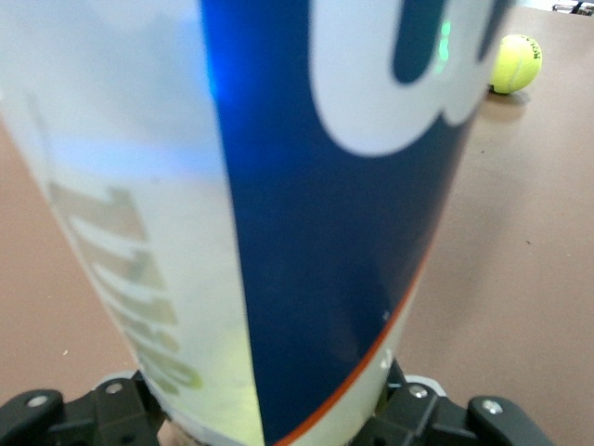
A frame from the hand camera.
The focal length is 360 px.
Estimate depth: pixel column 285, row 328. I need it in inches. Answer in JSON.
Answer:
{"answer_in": 2.7}
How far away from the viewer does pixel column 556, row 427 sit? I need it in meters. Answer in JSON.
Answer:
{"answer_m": 0.173}
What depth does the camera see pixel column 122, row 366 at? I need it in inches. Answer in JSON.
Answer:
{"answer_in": 7.3}
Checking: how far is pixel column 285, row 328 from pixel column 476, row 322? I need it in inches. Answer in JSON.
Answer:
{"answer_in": 7.4}
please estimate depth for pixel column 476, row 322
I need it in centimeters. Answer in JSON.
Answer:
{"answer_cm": 21.4}
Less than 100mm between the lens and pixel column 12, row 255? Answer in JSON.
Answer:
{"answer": false}
